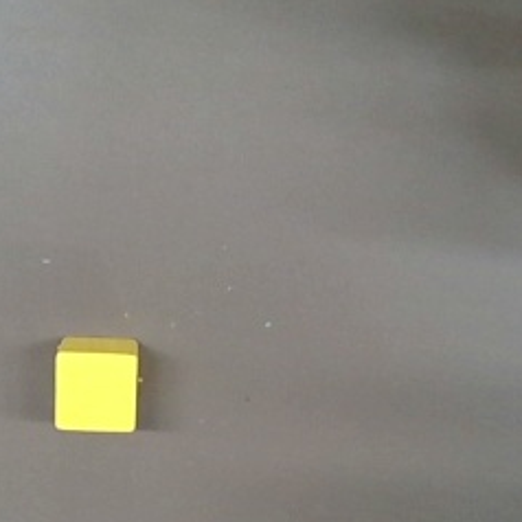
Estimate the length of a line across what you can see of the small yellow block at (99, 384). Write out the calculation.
Actual span ≈ 5.0 cm
Opposite edges: (55, 384), (137, 384)
Span in pixels = 137 - 55 = 82 px
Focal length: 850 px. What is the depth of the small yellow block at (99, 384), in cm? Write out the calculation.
Distance = focal length × actual span / span in pixels = 850 × 5.0 / 82 = 51.8 cm
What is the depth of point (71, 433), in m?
0.577
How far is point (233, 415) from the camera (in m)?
0.575
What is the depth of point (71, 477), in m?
0.582
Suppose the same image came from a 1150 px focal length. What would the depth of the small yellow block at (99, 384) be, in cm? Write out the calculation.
Distance = focal length × actual span / span in pixels = 1150 × 5.0 / 82 = 70.1 cm
